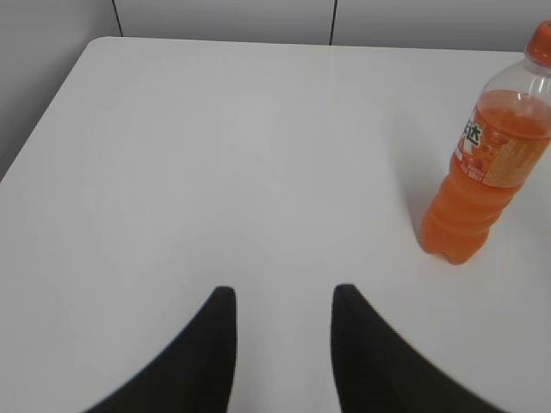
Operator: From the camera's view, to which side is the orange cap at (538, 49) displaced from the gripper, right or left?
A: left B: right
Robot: B
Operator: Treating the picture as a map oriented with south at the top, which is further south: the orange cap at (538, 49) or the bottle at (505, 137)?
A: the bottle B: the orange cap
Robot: B
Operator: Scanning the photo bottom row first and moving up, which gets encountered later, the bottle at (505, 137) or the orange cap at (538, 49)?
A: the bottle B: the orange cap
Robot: B
